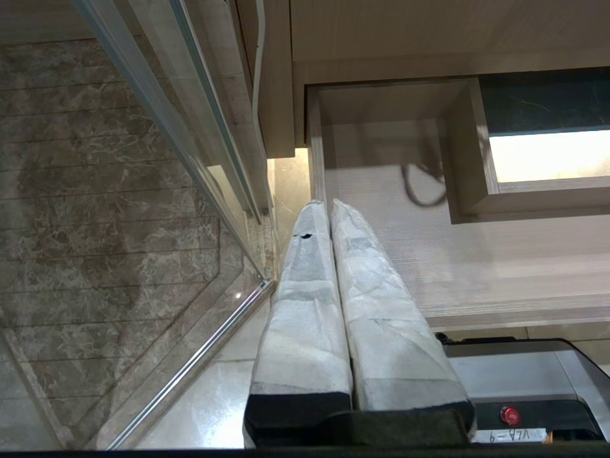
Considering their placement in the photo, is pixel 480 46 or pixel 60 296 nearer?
pixel 480 46

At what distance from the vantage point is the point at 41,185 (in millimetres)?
952

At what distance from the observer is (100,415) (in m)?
0.823

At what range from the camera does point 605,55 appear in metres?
0.584

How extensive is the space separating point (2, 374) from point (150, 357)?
0.310 meters

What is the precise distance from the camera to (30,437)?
0.807 meters

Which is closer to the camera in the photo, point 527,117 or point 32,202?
point 527,117

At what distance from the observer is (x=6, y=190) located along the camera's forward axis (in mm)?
950

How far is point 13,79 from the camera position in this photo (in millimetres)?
1030

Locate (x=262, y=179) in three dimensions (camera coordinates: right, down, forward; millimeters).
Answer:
(-79, -90, 756)

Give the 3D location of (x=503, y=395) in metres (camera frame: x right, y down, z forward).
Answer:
(0.316, 0.265, 0.665)

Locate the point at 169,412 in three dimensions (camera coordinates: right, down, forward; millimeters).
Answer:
(-280, 380, 843)

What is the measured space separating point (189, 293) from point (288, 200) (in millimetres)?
306

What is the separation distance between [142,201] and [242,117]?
495 millimetres

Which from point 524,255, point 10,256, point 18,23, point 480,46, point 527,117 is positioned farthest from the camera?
point 18,23

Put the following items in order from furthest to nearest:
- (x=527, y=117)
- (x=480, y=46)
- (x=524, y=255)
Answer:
(x=527, y=117) > (x=524, y=255) > (x=480, y=46)

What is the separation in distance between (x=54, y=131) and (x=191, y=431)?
77.0 cm

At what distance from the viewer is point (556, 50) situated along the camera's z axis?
1.841ft

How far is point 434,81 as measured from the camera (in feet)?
2.116

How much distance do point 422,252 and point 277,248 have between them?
336 mm

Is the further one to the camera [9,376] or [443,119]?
[9,376]

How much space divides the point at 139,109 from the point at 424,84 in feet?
2.286

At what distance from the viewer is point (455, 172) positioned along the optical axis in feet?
2.365
